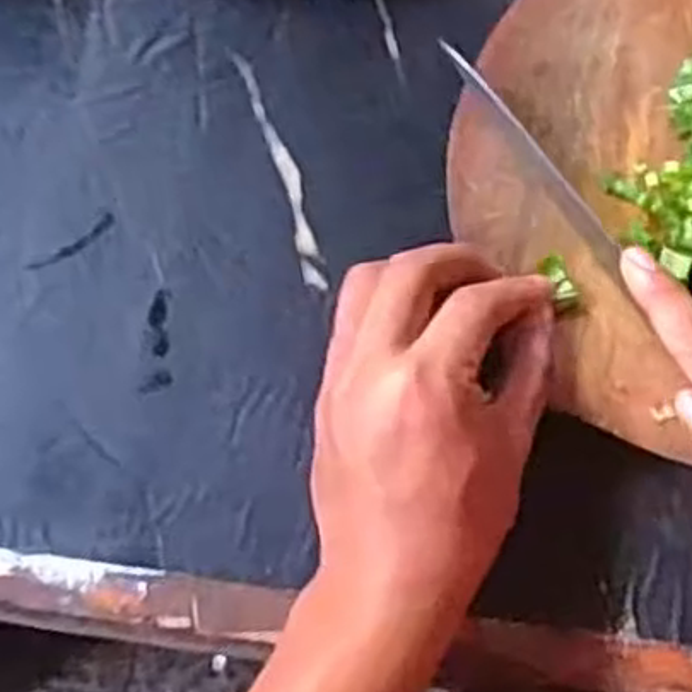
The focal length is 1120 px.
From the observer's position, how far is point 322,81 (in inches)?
20.50

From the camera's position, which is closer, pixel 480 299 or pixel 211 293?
pixel 480 299

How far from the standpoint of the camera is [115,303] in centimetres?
51.4

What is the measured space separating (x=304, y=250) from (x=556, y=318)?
11.9 cm

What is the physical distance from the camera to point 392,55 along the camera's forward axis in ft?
1.702

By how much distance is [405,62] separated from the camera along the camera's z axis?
51.8cm

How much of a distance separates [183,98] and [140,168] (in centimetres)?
3.8

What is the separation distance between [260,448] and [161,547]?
5.8 cm

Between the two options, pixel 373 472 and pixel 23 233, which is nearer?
pixel 373 472

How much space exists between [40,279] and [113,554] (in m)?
0.125

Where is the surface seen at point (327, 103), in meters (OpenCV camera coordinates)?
(-0.009, -0.113, 0.518)

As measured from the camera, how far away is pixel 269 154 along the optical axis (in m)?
0.518

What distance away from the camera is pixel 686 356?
16.12 inches

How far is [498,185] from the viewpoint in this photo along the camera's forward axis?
0.487 m

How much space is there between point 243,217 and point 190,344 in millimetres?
61

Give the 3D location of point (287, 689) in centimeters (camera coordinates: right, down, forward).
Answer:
(-1.9, 11.9, 40.7)

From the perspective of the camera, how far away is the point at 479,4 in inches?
20.63

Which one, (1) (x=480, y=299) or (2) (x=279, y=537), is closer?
(1) (x=480, y=299)

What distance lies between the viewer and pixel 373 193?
0.511m

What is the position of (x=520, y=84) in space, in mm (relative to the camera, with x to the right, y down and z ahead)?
(78, -118, 492)

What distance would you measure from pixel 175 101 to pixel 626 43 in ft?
0.693
